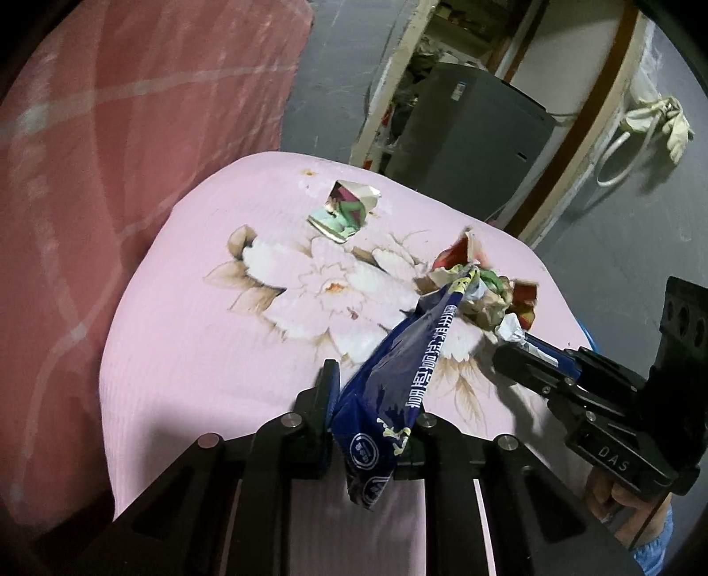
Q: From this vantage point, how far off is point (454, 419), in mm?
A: Looks like 124 mm.
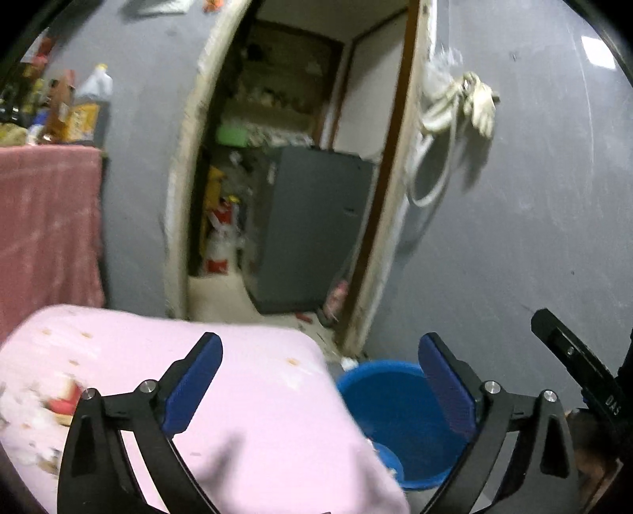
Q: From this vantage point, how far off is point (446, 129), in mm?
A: Looks like 616 mm.
